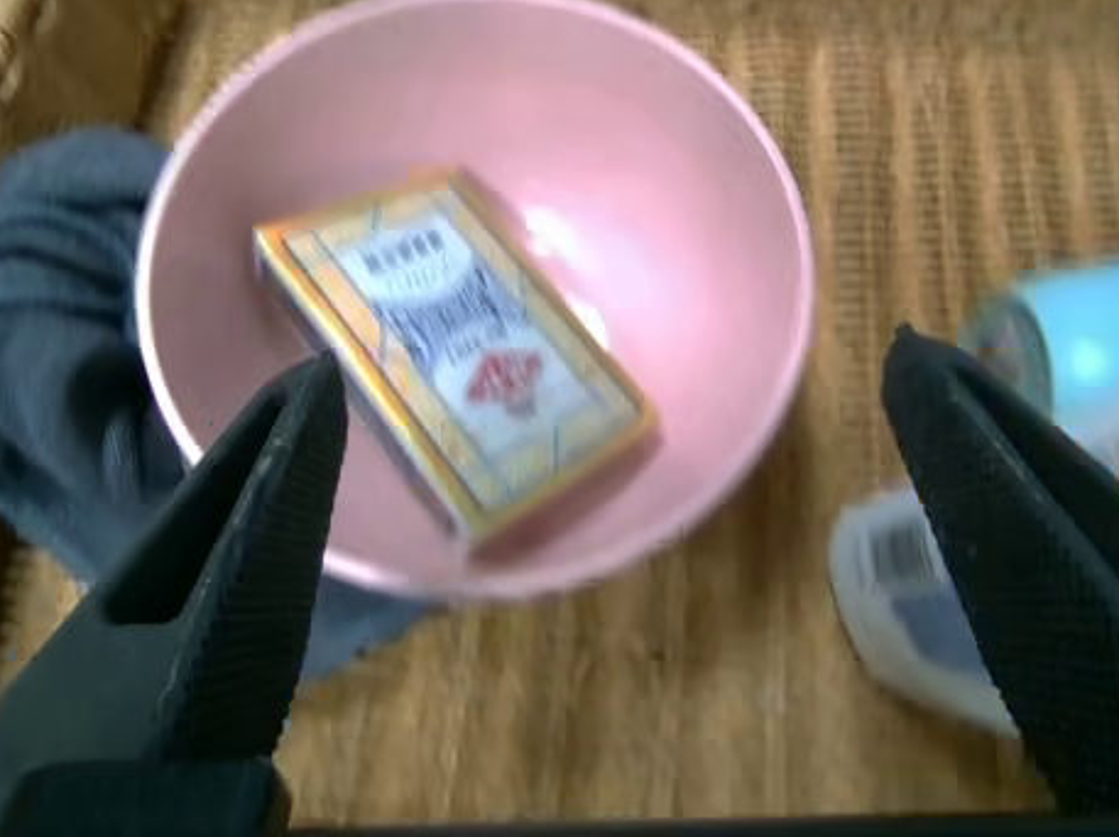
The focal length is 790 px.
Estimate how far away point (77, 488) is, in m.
0.203
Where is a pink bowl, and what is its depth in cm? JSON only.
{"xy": [503, 79], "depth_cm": 22.2}
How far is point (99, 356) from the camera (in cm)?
19.9
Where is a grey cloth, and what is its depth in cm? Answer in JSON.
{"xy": [23, 326], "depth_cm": 19.2}
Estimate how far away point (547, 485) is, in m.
0.191
